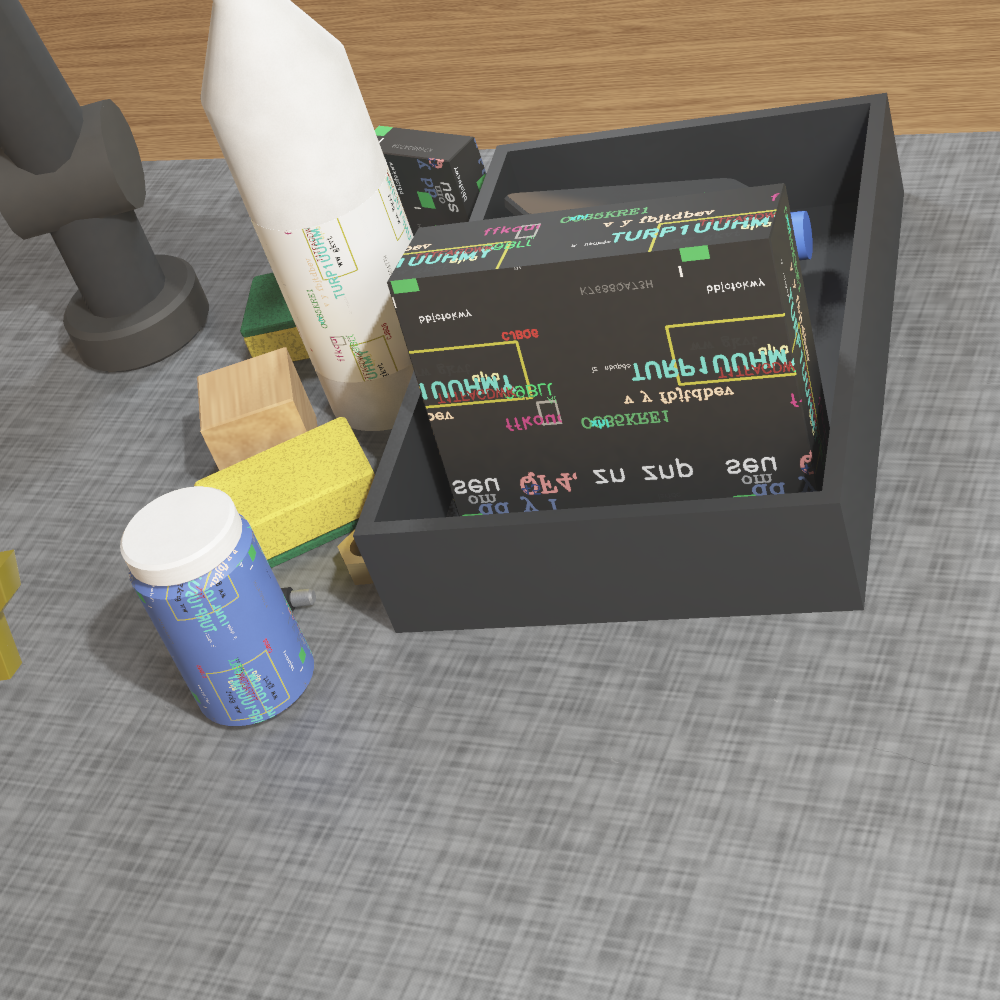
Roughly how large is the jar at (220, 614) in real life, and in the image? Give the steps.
Real size ≈ 13.4 cm
Edge pixels: (161, 496), (272, 717)
Size in the image = √((272 − 161)² + (717 − 496)²) = 247 px
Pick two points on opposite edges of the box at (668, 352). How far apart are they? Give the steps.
Real size ≈ 21.5 cm
Edge pixels: (418, 384), (812, 335)
Size in the image = √((812 − 418)² + (384 − 335)²) = 397 px
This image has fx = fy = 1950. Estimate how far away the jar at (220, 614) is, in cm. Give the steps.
Depth = focal length × real size ÷ size in the image = 1950 × 13.4 ÷ 247 = 105.8 cm
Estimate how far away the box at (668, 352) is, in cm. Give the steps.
Depth = focal length × real size ÷ size in the image = 1950 × 21.5 ÷ 397 = 105.6 cm
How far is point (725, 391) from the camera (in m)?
1.031
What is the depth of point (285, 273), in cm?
117.0
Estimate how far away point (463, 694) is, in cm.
103.7
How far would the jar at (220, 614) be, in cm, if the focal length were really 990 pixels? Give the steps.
Depth = focal length × real size ÷ size in the image = 990 × 13.4 ÷ 247 = 53.7 cm
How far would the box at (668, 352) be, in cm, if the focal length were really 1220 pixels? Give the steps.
Depth = focal length × real size ÷ size in the image = 1220 × 21.5 ÷ 397 = 66.1 cm
